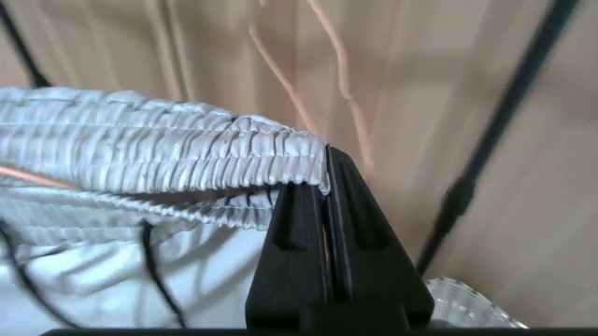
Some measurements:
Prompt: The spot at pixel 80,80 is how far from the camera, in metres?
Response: 0.681 m

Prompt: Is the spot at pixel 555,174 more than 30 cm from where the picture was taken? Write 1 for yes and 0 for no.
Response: 1

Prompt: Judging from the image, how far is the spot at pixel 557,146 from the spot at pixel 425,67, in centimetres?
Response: 30.0 cm

